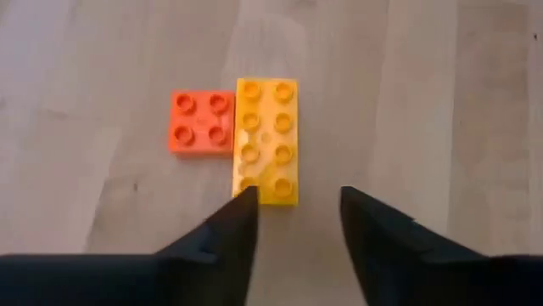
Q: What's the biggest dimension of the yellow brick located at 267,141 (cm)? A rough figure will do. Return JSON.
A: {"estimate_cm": 6}
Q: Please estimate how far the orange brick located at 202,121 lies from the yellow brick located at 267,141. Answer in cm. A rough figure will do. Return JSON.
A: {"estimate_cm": 3}
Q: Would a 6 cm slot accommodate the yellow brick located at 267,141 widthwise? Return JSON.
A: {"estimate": true}
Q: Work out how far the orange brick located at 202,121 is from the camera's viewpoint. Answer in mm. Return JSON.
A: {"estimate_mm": 133}
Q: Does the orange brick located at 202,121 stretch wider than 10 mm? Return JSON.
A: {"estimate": true}
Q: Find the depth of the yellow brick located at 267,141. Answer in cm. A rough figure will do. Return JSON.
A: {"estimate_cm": 13}
